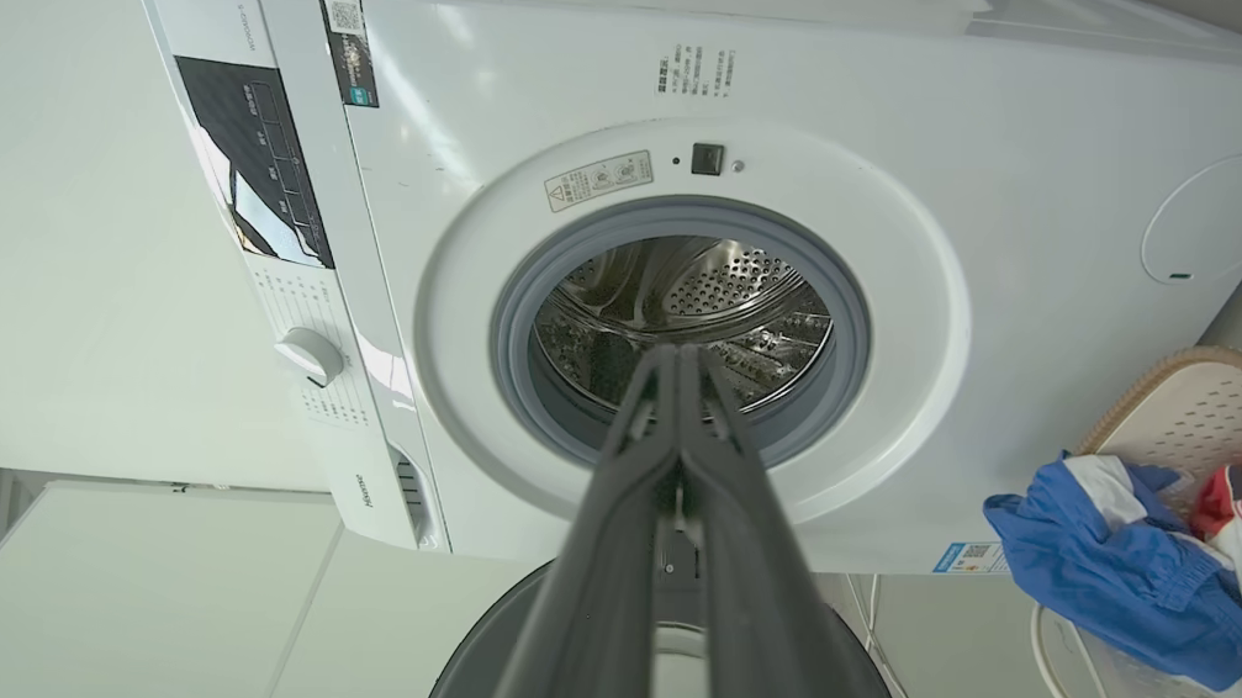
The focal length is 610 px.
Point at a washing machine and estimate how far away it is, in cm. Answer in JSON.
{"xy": [907, 178], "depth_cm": 42.5}
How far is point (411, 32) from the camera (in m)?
0.367
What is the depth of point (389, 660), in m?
1.275
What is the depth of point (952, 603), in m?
0.975
